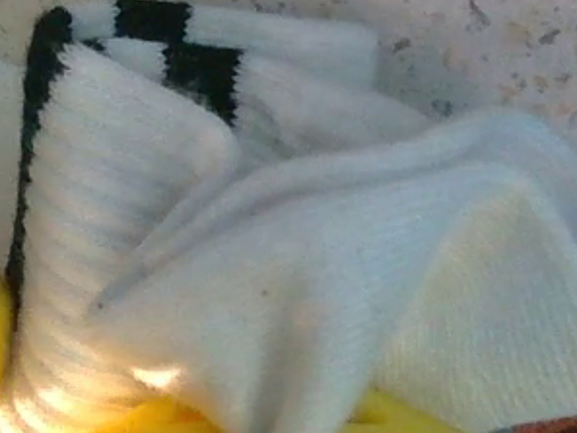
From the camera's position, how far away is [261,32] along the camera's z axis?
9.6 cm

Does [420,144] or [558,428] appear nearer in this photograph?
[420,144]

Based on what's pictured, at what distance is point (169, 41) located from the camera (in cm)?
9.3

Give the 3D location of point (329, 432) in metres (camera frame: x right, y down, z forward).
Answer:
(0.004, 0.021, 0.076)

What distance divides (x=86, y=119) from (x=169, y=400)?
0.109 ft

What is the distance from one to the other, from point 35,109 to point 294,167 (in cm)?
3.3

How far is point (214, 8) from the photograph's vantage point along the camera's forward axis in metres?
0.096

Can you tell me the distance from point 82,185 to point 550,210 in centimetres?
5.4

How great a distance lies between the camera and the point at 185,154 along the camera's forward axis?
0.089 meters

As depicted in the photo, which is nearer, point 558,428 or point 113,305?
point 113,305

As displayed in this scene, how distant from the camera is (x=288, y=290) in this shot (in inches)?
3.07

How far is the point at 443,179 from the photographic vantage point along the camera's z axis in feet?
0.273

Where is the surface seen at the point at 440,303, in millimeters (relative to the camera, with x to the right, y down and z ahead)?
(17, 10, 89)

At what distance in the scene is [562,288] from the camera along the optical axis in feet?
0.290

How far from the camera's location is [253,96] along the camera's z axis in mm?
94

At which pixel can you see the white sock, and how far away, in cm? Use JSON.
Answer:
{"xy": [327, 286], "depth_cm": 7.8}
